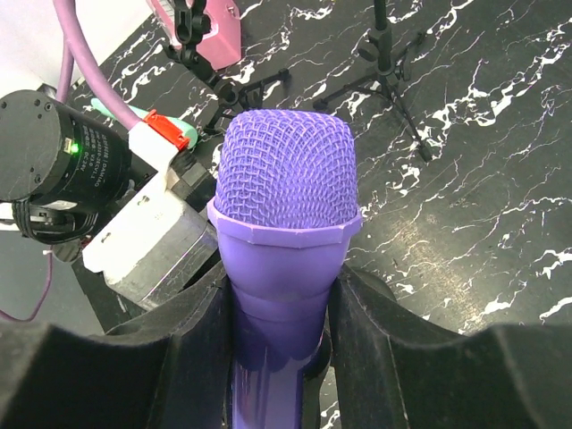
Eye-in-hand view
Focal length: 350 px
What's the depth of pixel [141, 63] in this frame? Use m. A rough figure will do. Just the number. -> 0.63
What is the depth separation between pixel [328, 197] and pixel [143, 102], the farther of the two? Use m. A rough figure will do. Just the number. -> 0.52
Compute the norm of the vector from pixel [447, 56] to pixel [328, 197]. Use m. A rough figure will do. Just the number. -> 0.47
